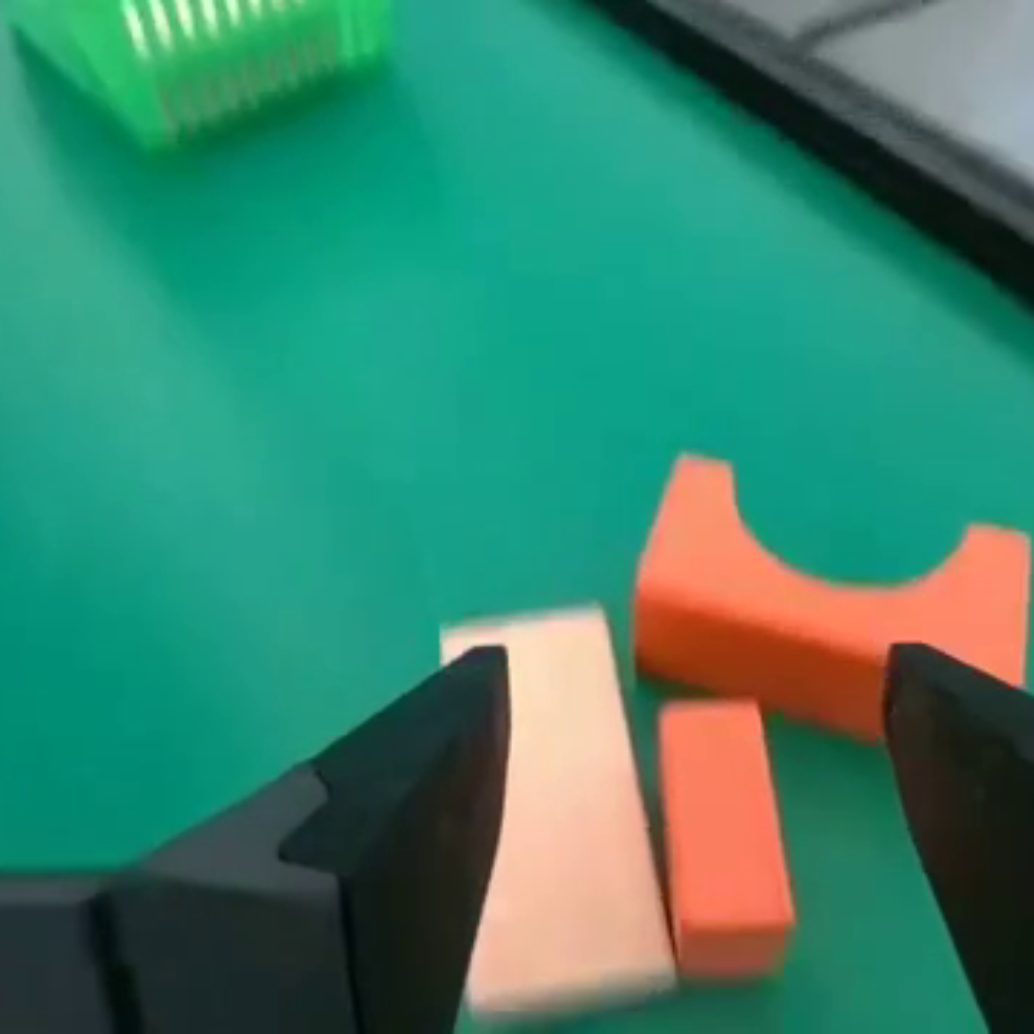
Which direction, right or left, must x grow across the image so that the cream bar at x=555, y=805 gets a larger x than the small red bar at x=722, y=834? Left
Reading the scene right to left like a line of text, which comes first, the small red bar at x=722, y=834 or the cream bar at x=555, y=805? The small red bar
